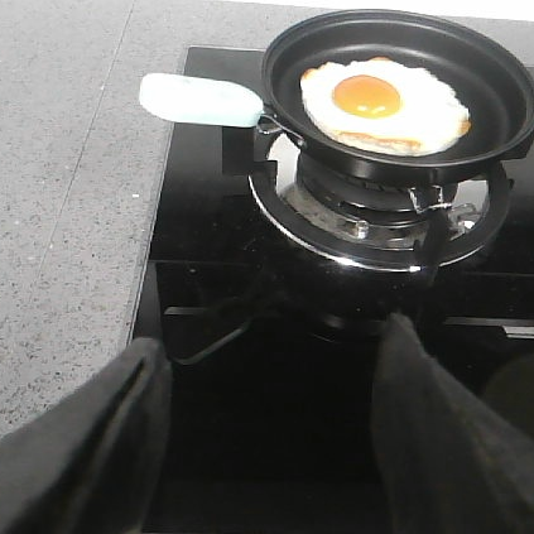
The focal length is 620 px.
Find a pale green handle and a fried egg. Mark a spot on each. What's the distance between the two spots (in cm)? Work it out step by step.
Pale green handle: at (176, 97), depth: about 29.4 cm
Fried egg: at (383, 106), depth: about 36.8 cm
Gap in the image plane: about 11.1 cm
Depth gap = 36.8 - 29.4 = 7.4 cm
Distance = sqrt(gap in the image plane^2 + depth gap^2) = sqrt(11.1^2 + 7.4^2) = 13.3 cm
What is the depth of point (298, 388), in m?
0.319
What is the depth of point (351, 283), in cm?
37.1
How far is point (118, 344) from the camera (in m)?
0.333
